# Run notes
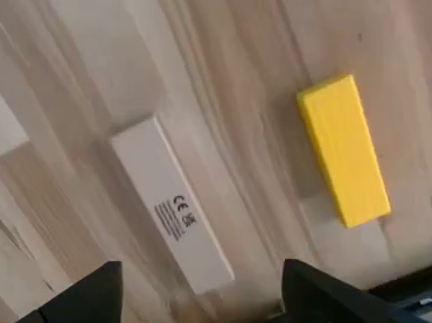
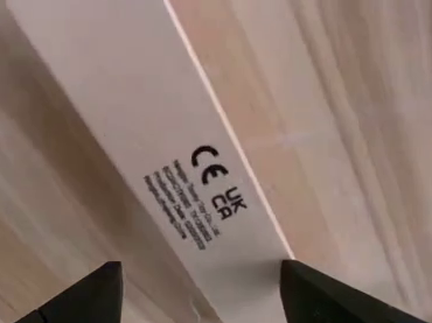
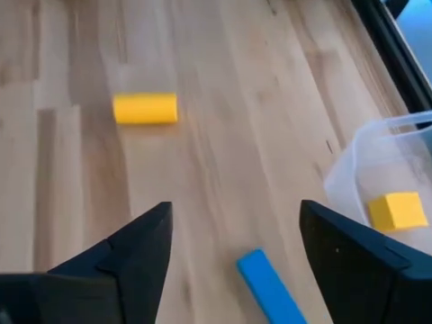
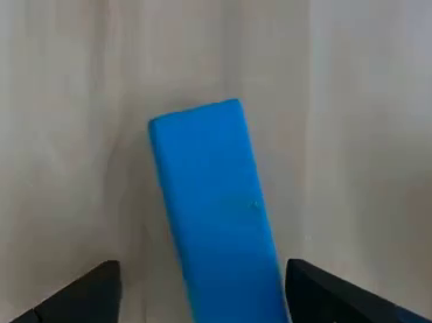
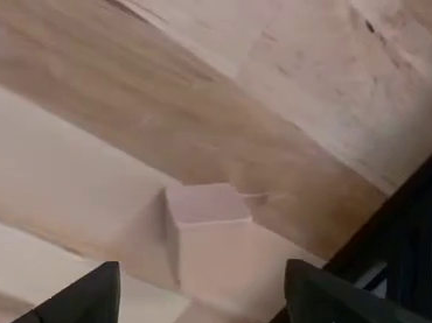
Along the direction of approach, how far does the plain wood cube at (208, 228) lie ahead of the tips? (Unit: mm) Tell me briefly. Still 37 millimeters.
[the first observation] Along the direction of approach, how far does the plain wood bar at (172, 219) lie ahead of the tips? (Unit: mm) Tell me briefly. Around 139 millimeters forward.
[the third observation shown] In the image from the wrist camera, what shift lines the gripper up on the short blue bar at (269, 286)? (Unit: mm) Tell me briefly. 38 millimeters to the right and 127 millimeters down should do it.
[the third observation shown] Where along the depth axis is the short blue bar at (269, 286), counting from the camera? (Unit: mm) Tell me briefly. Maybe 244 millimeters.
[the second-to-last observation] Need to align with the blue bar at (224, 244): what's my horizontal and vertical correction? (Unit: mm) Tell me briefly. Translate 3 millimeters to the right and 13 millimeters up.
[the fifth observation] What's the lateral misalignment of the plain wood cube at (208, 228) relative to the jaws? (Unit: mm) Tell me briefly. 4 millimeters to the right, approximately.
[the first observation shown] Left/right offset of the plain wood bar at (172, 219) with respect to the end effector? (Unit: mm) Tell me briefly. 10 millimeters to the left or so.
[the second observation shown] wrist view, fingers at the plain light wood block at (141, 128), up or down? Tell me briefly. Needs to go up.
